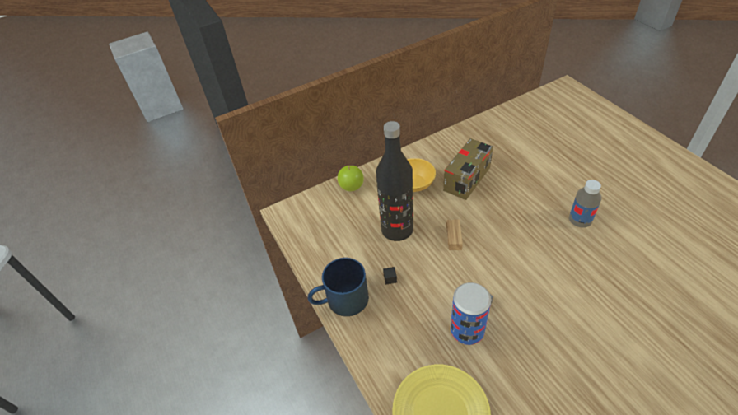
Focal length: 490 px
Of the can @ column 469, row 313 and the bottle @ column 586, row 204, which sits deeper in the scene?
the bottle
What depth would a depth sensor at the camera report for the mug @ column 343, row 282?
41.4 inches
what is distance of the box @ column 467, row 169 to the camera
45.4 inches
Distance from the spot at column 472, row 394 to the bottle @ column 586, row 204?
18.8 inches
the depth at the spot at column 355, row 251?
43.6 inches
